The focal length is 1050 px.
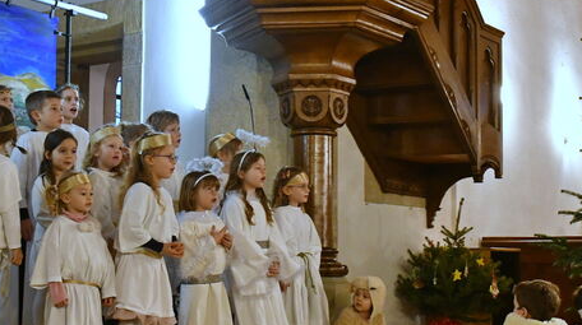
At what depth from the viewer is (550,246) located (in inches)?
305

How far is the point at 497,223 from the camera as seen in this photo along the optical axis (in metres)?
12.1

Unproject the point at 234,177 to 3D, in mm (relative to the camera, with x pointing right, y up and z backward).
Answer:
(-386, -104, -7146)

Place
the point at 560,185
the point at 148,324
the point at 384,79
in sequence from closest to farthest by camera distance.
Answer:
the point at 148,324, the point at 384,79, the point at 560,185

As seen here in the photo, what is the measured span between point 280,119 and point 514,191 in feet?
15.7

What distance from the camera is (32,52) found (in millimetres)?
10366

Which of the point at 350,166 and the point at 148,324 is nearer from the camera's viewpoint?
the point at 148,324

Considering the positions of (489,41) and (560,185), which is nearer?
(489,41)

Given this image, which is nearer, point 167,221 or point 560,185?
point 167,221

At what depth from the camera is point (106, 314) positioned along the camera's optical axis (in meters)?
6.17

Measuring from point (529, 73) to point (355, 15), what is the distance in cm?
584

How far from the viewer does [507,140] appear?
40.5 ft

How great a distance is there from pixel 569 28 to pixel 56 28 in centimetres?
741

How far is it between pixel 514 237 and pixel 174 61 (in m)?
4.28

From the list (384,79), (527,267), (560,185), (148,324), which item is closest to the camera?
(148,324)

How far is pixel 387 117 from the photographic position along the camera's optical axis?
922cm

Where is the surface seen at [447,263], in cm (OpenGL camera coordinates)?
(140, -90, -934)

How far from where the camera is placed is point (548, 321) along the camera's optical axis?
519 centimetres

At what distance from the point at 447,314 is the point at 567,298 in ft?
5.06

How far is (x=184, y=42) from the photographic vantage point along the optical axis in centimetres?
978

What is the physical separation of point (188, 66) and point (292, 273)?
10.3 feet

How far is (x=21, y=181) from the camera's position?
657 cm

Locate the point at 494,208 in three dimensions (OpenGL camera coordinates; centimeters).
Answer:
(236, -53, -1210)
